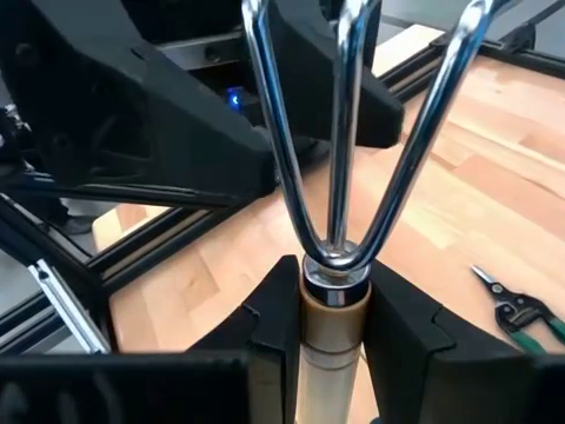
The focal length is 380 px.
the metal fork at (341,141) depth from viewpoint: 0.07 m.
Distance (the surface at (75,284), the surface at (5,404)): 0.54 m.
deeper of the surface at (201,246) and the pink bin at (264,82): Pink bin not found.
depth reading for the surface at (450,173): 0.49 m.
